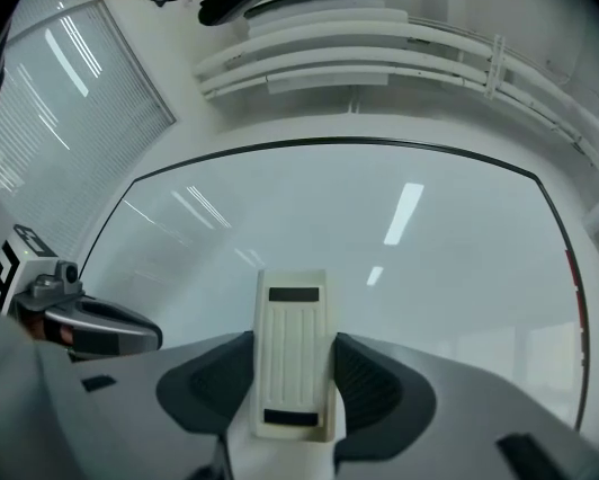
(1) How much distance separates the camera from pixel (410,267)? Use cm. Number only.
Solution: 15.2
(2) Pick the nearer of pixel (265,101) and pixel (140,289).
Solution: pixel (140,289)
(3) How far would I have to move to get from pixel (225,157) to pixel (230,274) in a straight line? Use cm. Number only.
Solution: 28.2
